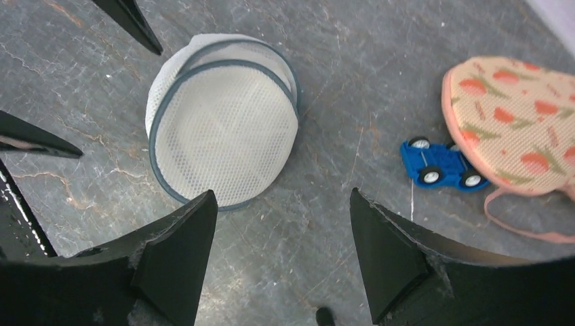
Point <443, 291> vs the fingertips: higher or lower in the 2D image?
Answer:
Lower
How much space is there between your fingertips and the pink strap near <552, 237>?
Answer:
Approximately 40.6 centimeters
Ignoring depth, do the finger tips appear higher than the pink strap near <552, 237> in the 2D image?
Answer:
Yes
